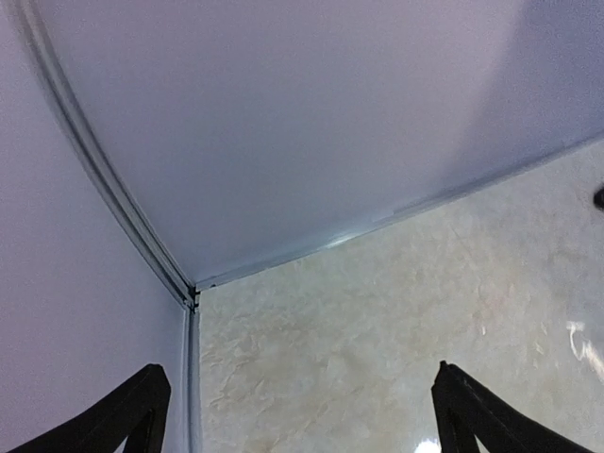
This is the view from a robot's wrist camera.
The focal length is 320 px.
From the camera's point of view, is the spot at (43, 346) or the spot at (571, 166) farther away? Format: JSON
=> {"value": "spot at (571, 166)"}
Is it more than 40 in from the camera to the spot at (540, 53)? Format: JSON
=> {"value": false}
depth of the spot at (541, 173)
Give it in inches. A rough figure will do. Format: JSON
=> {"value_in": 20}
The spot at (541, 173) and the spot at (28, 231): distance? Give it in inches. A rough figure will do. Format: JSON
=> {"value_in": 31}
